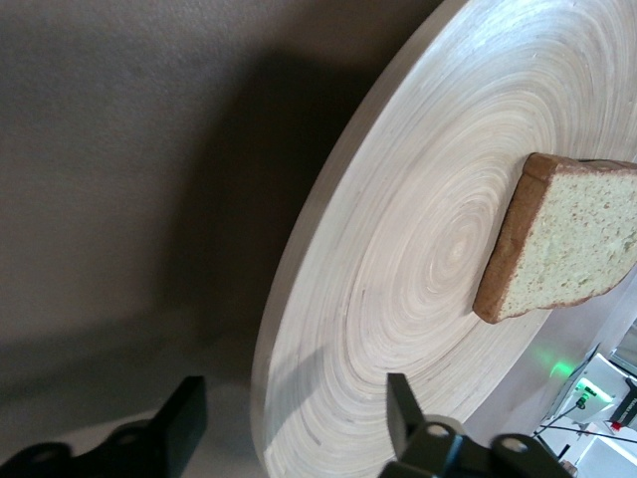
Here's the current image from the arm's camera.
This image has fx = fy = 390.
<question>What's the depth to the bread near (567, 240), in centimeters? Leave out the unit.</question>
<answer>25.4</answer>
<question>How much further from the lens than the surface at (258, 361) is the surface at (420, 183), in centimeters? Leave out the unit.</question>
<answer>5.4</answer>
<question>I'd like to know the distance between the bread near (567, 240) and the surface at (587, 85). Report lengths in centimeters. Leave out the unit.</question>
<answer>9.8</answer>
